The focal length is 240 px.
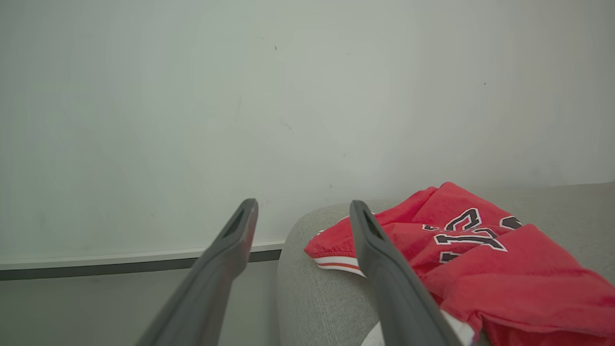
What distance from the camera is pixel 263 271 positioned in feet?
2.338

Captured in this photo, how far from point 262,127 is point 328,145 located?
0.568 ft

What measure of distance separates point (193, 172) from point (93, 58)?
29.1 centimetres

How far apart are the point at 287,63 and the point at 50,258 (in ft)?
2.667

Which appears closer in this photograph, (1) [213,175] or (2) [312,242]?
(2) [312,242]

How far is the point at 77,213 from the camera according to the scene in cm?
56.9

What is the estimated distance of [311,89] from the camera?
53.8 centimetres

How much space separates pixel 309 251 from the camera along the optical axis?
0.292m

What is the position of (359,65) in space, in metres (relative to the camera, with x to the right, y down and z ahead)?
(0.122, -0.292, 0.531)

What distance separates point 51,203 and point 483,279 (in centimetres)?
83.8

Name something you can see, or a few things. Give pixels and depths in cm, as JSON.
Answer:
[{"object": "seat", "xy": [327, 297], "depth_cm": 26.3}, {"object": "jerseys", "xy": [480, 259], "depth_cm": 17.0}]

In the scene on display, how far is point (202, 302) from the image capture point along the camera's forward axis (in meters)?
0.062

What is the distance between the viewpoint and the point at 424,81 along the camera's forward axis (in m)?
0.571

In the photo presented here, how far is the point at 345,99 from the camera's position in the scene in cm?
56.2

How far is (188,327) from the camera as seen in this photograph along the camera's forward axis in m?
0.056

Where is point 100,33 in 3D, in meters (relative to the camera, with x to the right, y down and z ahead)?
(-0.391, -0.303, 0.422)

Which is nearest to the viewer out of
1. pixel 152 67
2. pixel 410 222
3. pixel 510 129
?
pixel 410 222

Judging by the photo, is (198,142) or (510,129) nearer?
(198,142)
